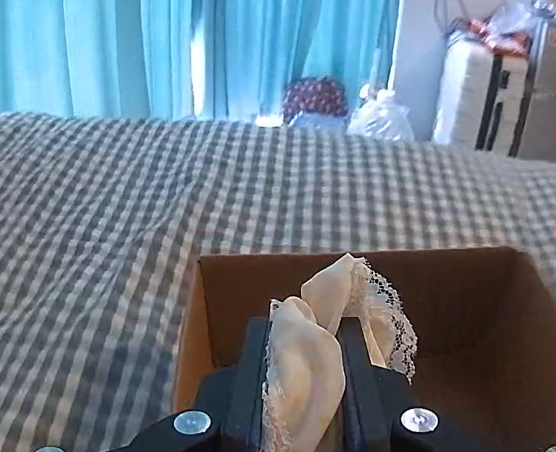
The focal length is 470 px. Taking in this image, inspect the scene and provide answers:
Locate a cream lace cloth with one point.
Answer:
(309, 409)

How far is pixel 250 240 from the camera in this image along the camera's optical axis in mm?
451

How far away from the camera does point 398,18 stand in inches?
77.82

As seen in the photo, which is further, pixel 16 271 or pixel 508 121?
pixel 508 121

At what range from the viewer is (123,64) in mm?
1352

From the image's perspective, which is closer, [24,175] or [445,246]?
[445,246]

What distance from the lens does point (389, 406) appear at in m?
0.082

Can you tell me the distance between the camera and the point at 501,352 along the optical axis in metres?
0.307

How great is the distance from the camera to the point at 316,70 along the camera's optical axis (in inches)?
90.08

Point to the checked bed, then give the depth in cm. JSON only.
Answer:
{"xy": [10, 240], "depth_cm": 43.1}

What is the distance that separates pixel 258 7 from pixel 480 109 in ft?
3.739

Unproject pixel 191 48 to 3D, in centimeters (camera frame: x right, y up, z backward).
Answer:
(-41.5, 83.5, -210.2)

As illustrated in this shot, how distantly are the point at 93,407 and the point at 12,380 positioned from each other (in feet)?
0.232

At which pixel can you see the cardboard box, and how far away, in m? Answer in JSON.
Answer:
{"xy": [480, 340], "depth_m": 0.335}

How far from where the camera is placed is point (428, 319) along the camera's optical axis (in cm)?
32.0

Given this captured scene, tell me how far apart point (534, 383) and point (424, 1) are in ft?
6.734

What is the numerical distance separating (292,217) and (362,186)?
3.66 inches

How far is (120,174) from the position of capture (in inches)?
21.32

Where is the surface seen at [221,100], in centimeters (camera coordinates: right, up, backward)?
(-29.0, 63.5, -233.7)

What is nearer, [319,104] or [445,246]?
[445,246]
